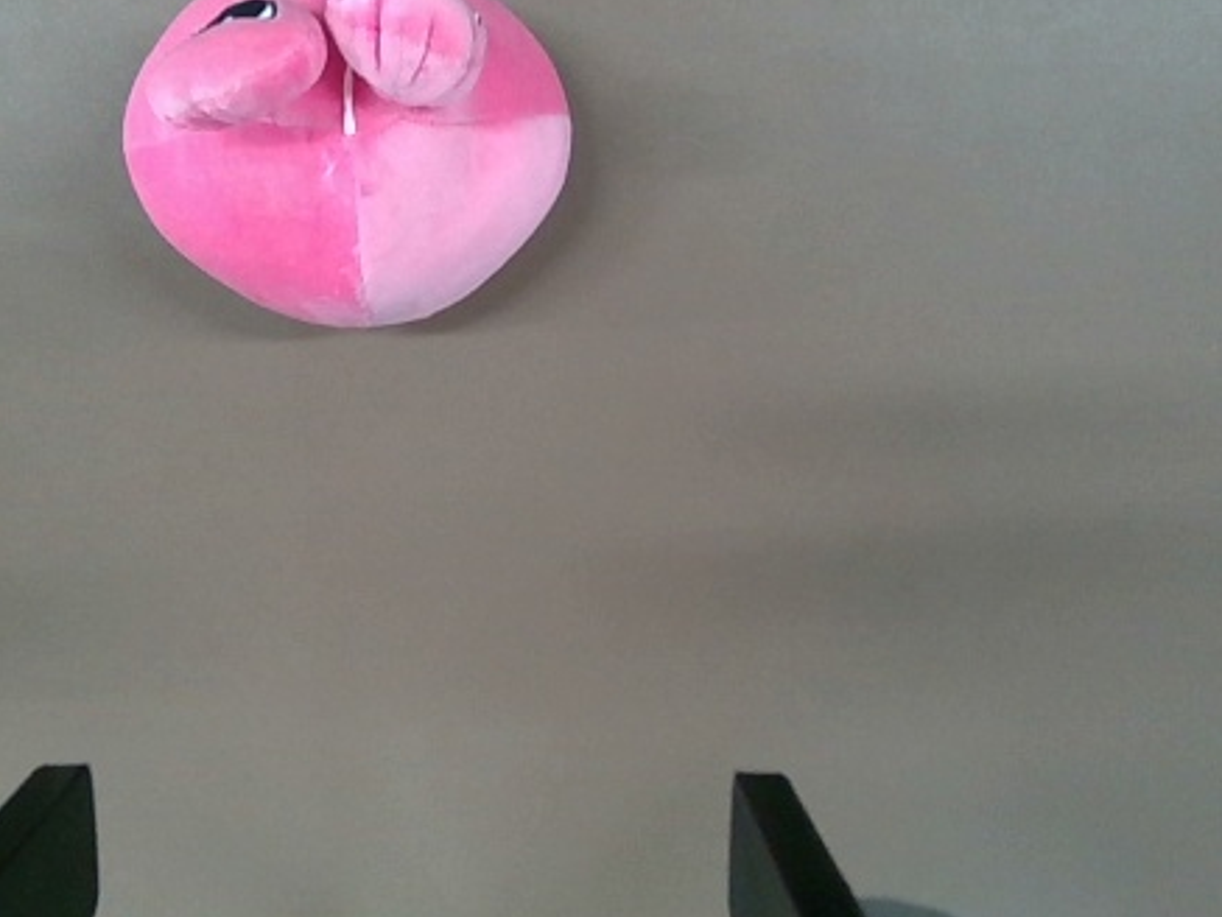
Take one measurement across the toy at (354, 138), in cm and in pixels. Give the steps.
True span ≈ 16.5 cm
Opposite edges: (179, 16), (516, 252)
Span in pixels = √((516 − 179)² + (252 − 16)²) = 411 px
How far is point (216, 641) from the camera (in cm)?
59.4
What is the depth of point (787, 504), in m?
0.578
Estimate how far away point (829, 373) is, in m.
0.561
